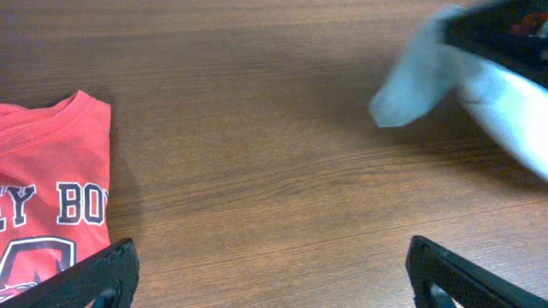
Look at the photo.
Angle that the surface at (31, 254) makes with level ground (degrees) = 11
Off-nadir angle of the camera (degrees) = 23
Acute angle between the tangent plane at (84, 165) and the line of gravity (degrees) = 55
